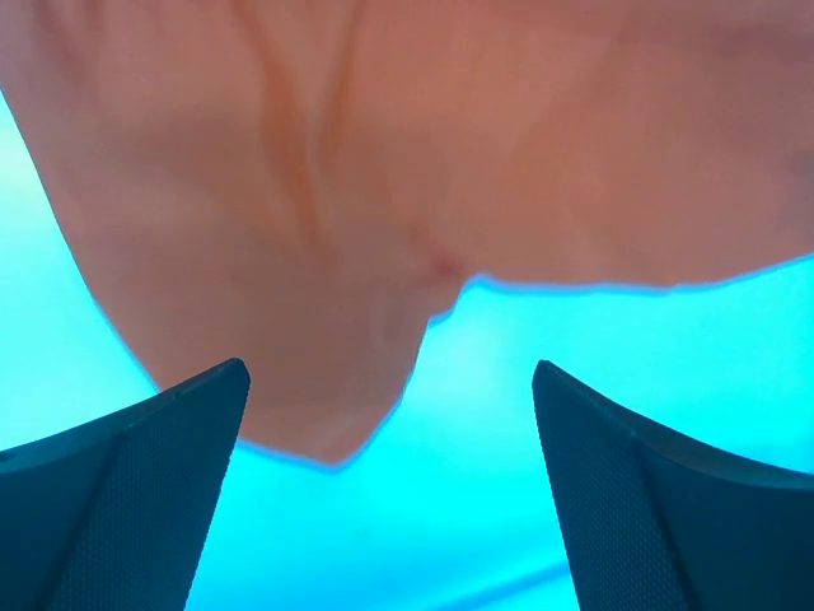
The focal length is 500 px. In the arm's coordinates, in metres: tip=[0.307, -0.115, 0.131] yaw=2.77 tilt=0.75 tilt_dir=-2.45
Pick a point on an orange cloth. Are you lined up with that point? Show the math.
Orange cloth: pixel (281, 181)
Spot straight below the gripper: (300, 289)
Offset right in the image ≈ -0.007 m
Offset up in the image ≈ 0.053 m
Image right, in the arm's axes = (cos(yaw), sin(yaw)) = (cos(2.77), sin(2.77)) = (-0.932, 0.363)
Image up, in the arm's axes = (-sin(yaw), cos(yaw)) = (-0.363, -0.932)
Move = offset right × image right + offset up × image up = -0.007 × (-0.932, 0.363) + 0.053 × (-0.363, -0.932) = (-0.013, -0.052) m
Goal = tip + move = (0.307, -0.115) + (-0.013, -0.052) = (0.294, -0.167) m
Length of the move = √((-0.013)² + (-0.052)²) = 0.054 m
Lined up (within 0.02 m)? 0.054 ≥ 0.02, so no
